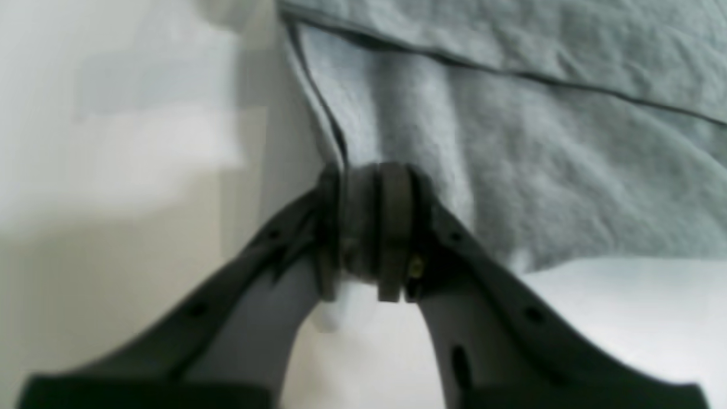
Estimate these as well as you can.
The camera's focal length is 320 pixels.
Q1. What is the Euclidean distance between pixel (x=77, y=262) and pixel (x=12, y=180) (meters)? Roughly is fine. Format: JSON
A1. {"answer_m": 0.04}

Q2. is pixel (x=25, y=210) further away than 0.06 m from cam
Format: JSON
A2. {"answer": true}

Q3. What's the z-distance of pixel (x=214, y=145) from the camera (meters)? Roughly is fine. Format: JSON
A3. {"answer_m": 0.13}

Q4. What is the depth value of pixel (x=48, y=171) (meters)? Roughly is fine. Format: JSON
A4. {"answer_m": 0.12}

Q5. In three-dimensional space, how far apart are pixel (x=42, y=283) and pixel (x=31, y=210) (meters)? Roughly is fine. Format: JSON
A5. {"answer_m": 0.03}

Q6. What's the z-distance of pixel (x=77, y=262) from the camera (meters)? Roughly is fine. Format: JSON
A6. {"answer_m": 0.11}

